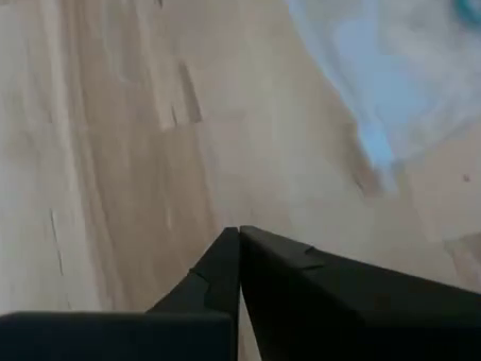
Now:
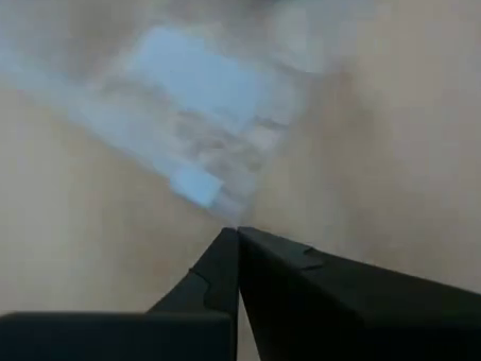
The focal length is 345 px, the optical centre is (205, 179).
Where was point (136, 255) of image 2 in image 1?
[363, 171]
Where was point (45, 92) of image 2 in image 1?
[297, 29]
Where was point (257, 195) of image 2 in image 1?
[479, 139]
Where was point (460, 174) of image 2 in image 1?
out of view
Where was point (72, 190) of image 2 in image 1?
[312, 110]
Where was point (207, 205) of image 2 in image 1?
[431, 140]
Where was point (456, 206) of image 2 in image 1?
out of view
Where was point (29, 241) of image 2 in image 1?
[269, 145]
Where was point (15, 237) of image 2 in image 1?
[258, 140]
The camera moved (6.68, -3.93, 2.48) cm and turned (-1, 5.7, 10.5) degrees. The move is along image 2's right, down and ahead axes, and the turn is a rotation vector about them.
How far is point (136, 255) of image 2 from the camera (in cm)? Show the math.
In image 1: (363, 171)
Lens distortion: small
With the camera's turn undone = (363, 171) rotated by (1, -5.7, -10.5) degrees = (319, 141)
Shift in x = 319 − 136 = 183 px
Pixels from centre = 319 − 205 = 114 px
Depth = (focal length × move right − pixels from centre × move ahead) ÷ shift = (345 × 6.68 − 114 × 2.48) ÷ 183 = (2304.6 − 282.72) ÷ 183 = 2021.88 ÷ 183 = 11.0 cm
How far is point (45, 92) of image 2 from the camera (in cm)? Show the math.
In image 1: (297, 29)
Lens distortion: small
With the camera's turn undone = (297, 29) rotated by (1, -5.7, -10.5) degrees = (233, 13)
Shift in x = 233 − 45 = 188 px
Pixels from centre = 233 − 205 = 28 px
Depth = (focal length × move right − pixels from centre × move ahead) ÷ shift = (345 × 6.68 − 28 × 2.48) ÷ 188 = (2304.6 − 69.44) ÷ 188 = 2235.16 ÷ 188 = 11.9 cm
